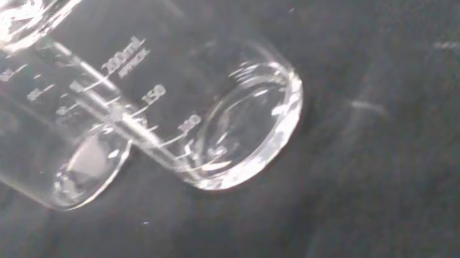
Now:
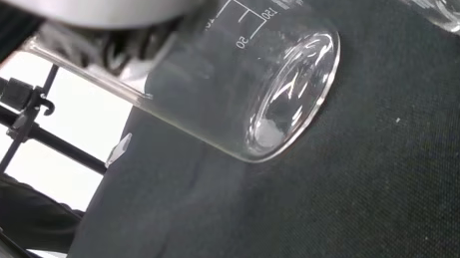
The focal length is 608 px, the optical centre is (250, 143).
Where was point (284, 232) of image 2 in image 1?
out of view
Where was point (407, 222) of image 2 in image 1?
out of view
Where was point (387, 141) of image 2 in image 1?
[139, 235]
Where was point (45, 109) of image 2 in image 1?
out of view
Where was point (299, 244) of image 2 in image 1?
out of view
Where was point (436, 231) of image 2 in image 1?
out of view
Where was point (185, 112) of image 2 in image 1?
[7, 170]
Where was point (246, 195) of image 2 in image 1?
[47, 235]
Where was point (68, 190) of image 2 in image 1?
out of view
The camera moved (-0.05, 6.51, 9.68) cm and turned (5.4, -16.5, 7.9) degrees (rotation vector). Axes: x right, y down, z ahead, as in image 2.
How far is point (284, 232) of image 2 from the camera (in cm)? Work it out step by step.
Same point in image 1: out of view, so can't triangulate
Depth ~ 18.5 cm
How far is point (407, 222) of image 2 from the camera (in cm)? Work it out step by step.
Same point in image 1: out of view, so can't triangulate
Depth ~ 13.7 cm
